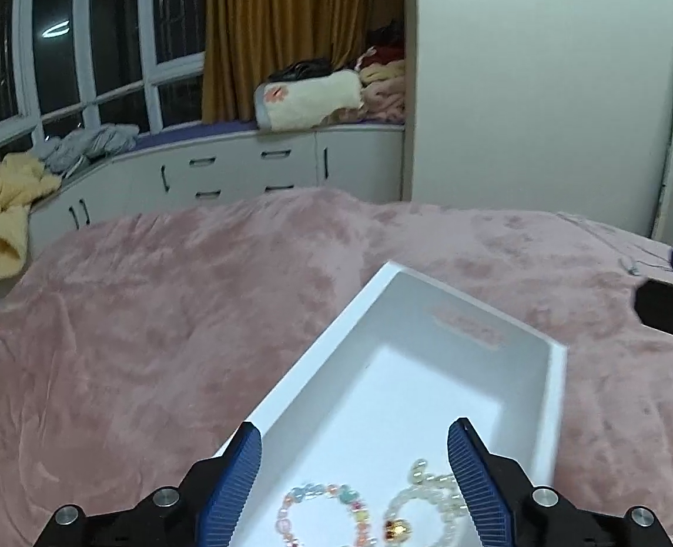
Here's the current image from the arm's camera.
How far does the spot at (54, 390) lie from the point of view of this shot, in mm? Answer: approximately 357 mm
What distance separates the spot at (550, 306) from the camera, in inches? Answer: approximately 18.5 in
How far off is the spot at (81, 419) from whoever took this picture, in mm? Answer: approximately 323 mm
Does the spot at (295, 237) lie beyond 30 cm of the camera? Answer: yes
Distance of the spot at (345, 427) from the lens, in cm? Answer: approximately 29.8 cm
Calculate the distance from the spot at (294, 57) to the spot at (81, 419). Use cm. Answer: approximately 198.1 cm
